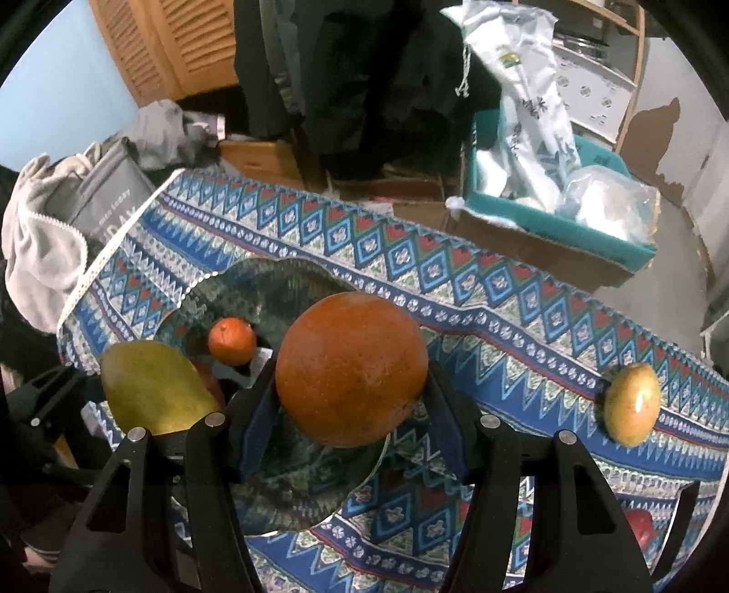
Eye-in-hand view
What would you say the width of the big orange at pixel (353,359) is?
5.2cm
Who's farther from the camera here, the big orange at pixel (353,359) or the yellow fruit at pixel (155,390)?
the yellow fruit
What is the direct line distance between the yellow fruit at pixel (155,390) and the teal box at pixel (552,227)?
45.1cm
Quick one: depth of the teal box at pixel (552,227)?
31.0cm
